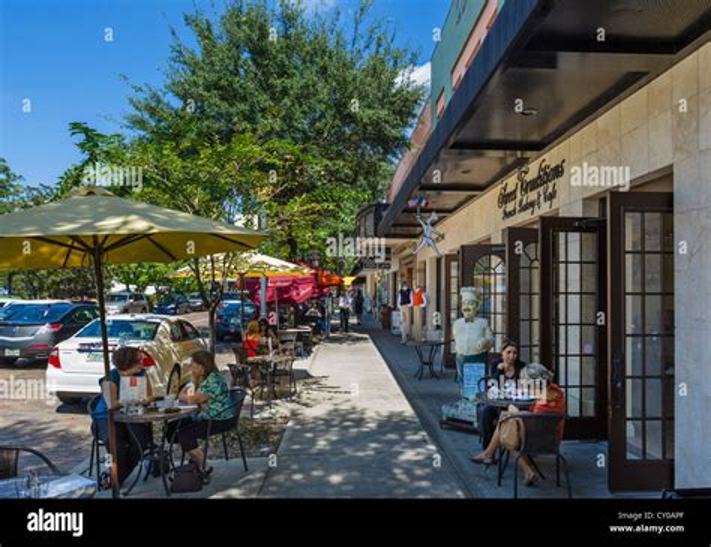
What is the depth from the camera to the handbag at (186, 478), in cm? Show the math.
Edge pixels: (171, 479), (203, 479)
True size across the view: about 29.0 cm
Size in pixels = 203 - 171 = 32 px
Focal length: about 600 px
Depth = focal length * true size / size in pixels = 600 * 29.0 / 32 = 543.8 cm
